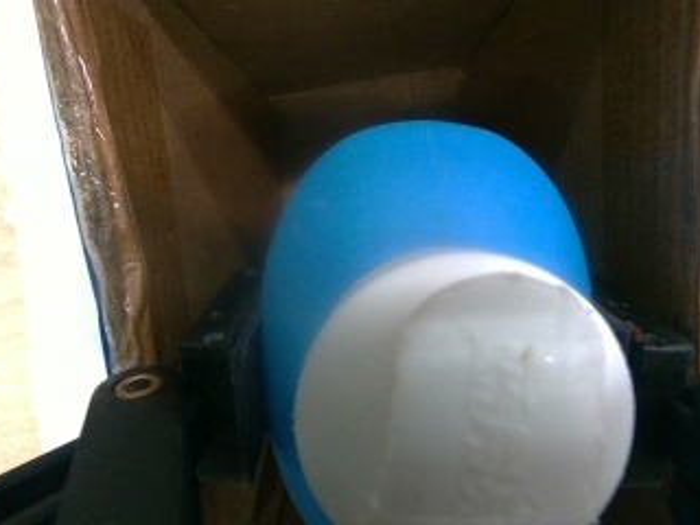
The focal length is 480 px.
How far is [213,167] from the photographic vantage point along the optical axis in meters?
0.102

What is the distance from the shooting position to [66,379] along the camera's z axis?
0.241 metres

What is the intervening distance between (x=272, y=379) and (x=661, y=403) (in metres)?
0.058

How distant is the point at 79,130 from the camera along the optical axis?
6.7cm

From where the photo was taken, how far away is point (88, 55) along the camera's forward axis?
68mm

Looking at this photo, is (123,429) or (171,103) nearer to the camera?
(123,429)

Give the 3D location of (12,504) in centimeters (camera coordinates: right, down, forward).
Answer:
(-4.6, 3.3, 6.5)

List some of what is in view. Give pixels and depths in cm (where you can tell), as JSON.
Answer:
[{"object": "box", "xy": [657, 154], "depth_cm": 7.8}, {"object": "bottle", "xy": [427, 329]}]

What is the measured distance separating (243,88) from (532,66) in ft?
0.321

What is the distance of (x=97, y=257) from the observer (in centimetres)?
7.0

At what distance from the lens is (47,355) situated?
0.241 m

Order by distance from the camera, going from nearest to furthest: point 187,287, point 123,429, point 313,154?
point 123,429 → point 187,287 → point 313,154

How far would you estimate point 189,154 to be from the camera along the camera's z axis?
10.4cm

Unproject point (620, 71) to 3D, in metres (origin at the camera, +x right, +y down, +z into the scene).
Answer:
(0.051, -0.036, 0.087)

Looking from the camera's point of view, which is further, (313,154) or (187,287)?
(313,154)

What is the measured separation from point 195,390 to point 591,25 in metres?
0.103

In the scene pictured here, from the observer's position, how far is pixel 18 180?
0.746 ft

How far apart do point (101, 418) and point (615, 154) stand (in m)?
0.098
